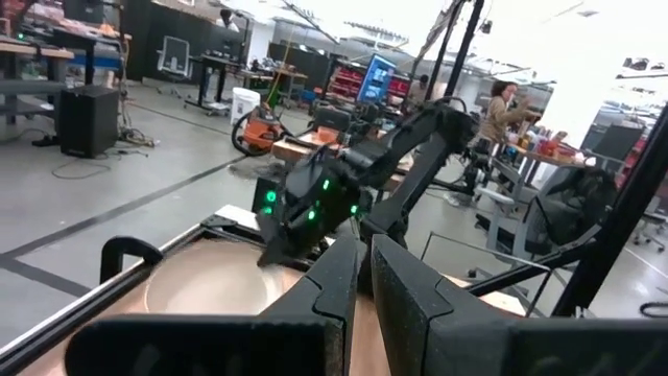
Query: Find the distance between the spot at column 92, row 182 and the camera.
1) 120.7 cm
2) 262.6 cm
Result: 2
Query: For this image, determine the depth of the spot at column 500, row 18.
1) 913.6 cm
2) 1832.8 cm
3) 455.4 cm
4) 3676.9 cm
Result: 3
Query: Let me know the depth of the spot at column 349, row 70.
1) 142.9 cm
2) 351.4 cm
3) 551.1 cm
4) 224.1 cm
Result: 2
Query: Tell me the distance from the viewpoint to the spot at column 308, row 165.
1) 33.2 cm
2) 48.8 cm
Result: 2
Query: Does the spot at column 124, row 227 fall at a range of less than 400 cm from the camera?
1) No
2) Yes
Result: 2
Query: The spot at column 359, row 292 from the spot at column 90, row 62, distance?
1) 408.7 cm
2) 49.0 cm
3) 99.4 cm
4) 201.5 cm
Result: 1
